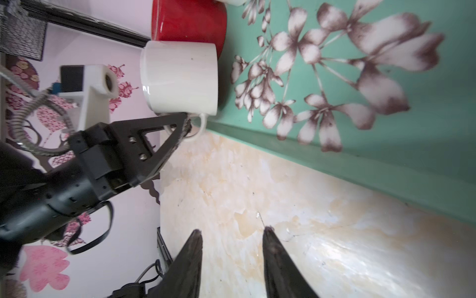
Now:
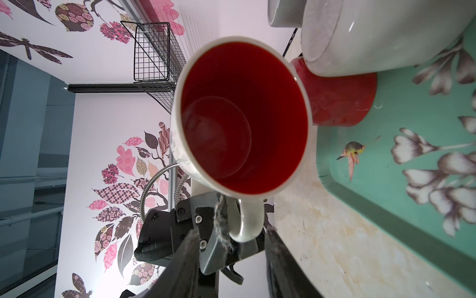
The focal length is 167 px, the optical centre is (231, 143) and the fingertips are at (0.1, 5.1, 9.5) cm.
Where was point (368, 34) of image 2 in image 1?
out of view
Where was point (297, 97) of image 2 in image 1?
out of view
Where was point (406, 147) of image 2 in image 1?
[236, 69]
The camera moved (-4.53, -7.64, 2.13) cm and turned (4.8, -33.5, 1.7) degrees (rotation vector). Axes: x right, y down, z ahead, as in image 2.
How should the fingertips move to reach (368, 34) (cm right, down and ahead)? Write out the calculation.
Match in image 1: out of view, so can't triangulate
Depth ≈ 10.3 cm
Right of the camera ≈ 8.5 cm
Down from the camera ≈ -6.3 cm
From the fingertips = (right, down, depth) - fingertips = (8.5, -6.3, 10.3) - (0.1, 5.1, 9.5) = (8.4, -11.4, 0.8) cm
Between the fingers? no
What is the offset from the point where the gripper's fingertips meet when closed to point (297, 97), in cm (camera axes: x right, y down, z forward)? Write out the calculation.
Match in image 1: out of view, so can't triangulate
Depth ≈ 10.1 cm
Right of the camera ≈ 4.0 cm
Down from the camera ≈ -2.6 cm
From the fingertips = (right, down, depth) - fingertips = (4.0, -2.6, 10.1) - (0.1, 5.1, 9.5) = (3.9, -7.7, 0.6) cm
Between the fingers? no
